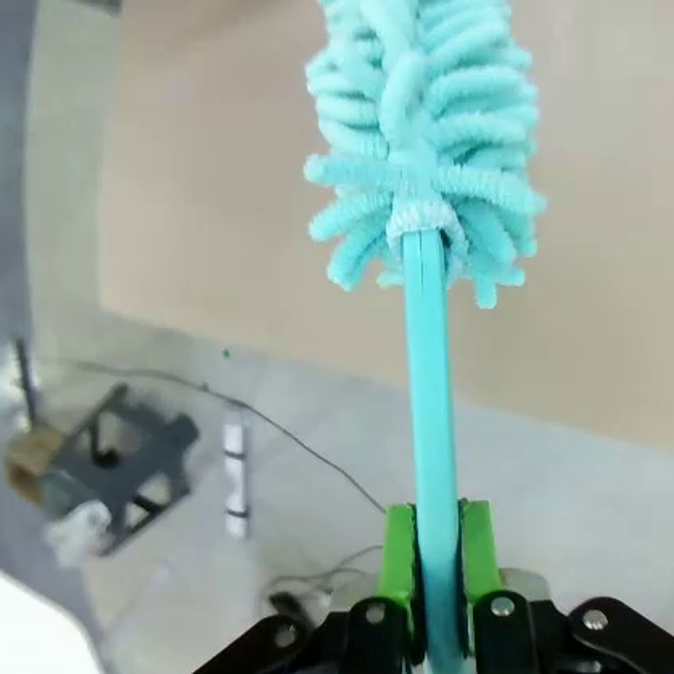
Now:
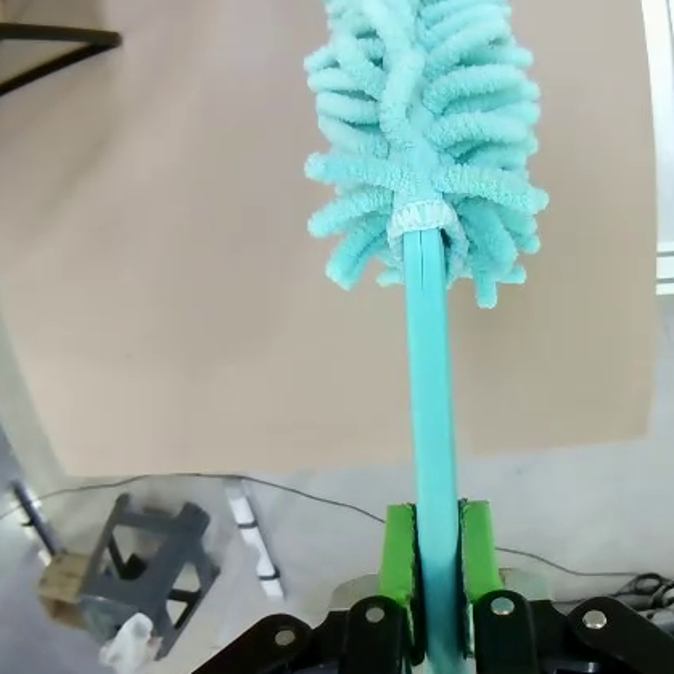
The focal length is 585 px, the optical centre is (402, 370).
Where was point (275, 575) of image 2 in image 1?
[244, 513]
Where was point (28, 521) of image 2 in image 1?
[20, 379]
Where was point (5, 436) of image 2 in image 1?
[28, 291]
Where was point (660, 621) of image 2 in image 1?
out of view
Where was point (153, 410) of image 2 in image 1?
[221, 271]
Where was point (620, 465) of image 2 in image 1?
[613, 516]
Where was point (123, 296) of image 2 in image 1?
[237, 146]
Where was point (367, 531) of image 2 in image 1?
[350, 500]
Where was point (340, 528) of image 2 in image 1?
[323, 487]
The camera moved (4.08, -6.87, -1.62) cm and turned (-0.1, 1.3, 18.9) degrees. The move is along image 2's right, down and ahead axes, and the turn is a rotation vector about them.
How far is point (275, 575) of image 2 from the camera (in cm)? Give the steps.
In image 1: (244, 513)
Lens distortion: too large to triangulate
Depth ≈ 180.8 cm
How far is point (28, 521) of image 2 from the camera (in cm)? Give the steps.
In image 1: (20, 379)
Lens distortion: too large to triangulate
Depth ≈ 184.2 cm
